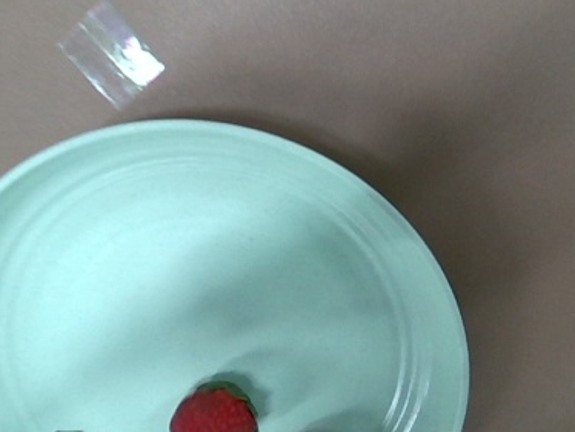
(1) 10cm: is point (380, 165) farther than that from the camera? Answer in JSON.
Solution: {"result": true}
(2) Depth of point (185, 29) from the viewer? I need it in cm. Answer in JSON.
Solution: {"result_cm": 20.5}
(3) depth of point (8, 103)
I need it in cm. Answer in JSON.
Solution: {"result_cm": 21.4}
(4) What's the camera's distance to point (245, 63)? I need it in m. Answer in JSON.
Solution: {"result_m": 0.207}
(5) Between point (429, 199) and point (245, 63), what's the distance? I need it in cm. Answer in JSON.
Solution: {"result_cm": 8.2}
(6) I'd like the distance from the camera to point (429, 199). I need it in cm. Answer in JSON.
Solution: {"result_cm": 21.9}
